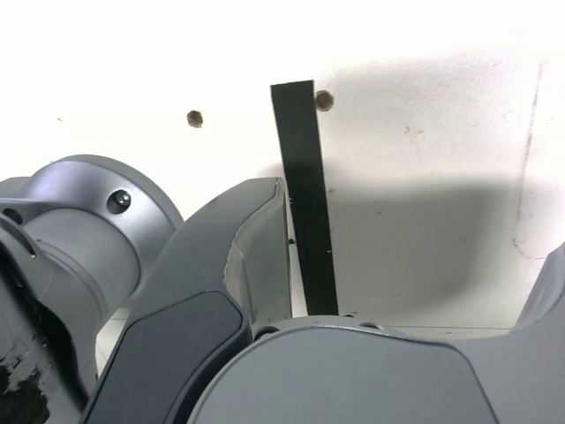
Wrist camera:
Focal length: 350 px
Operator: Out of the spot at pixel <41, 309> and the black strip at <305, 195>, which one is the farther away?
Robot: black strip at <305, 195>
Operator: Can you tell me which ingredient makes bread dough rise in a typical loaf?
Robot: Yeast
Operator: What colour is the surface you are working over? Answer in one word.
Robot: White
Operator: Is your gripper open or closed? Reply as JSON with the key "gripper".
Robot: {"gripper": "open"}
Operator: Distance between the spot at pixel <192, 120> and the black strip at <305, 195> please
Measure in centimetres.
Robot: 6.9
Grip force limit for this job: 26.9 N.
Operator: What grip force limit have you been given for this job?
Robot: My grip force limit for this job is 26.9 N.
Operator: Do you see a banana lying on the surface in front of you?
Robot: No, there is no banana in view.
